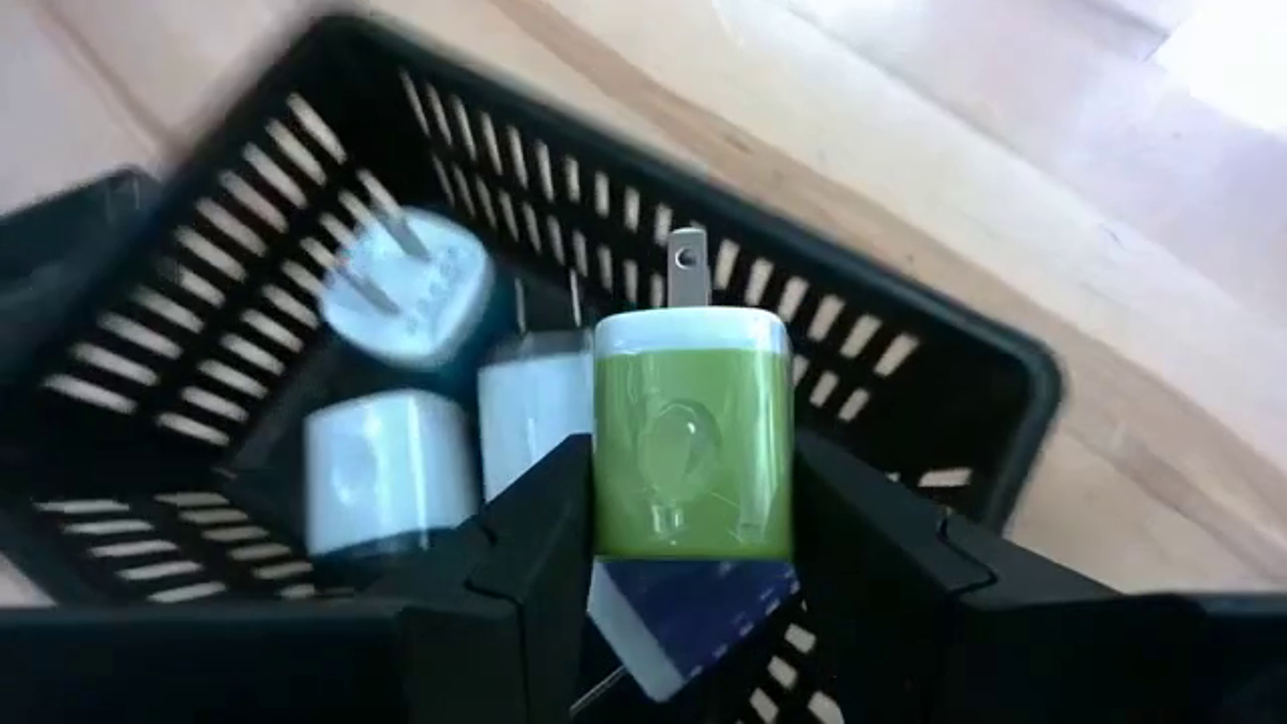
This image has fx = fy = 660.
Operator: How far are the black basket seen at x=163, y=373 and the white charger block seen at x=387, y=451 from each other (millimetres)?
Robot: 55
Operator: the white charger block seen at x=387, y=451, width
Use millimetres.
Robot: 33
